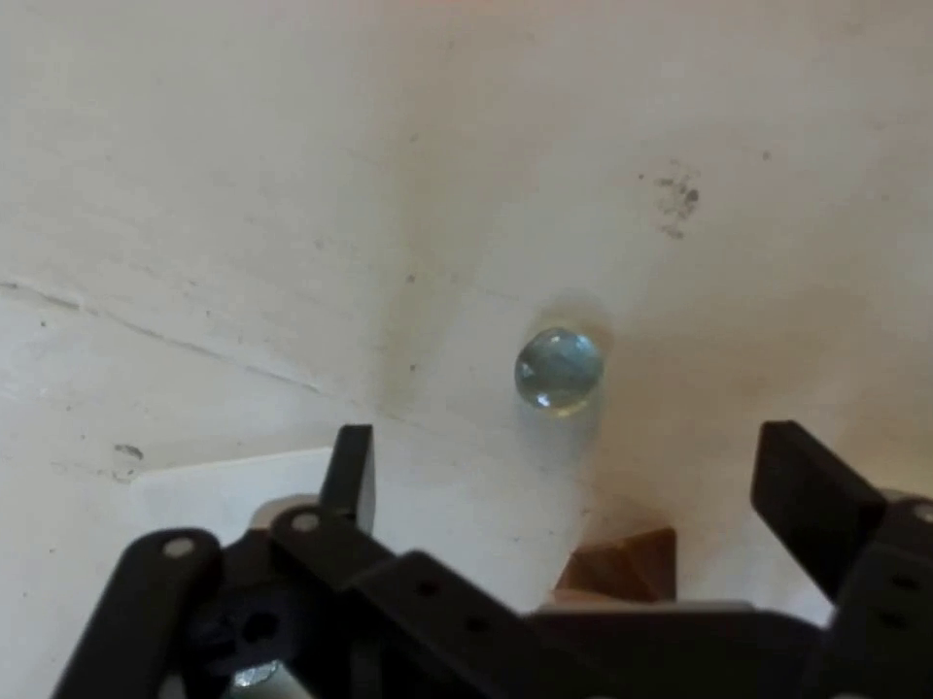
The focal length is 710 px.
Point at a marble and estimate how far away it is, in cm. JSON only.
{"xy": [560, 371], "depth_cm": 16.2}
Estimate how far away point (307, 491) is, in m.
0.171
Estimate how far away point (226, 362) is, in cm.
16.4
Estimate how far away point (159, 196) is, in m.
0.154
